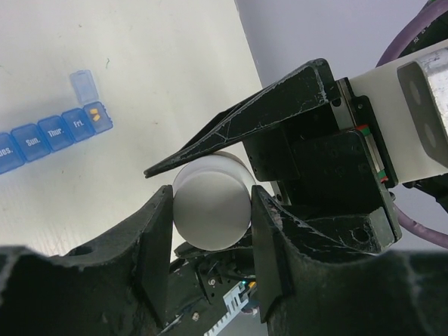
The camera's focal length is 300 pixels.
Question: Which one is the hand closer to, the bright-blue pill-organiser strip at column 1, row 152 or the white cap at column 213, row 186?
Answer: white cap

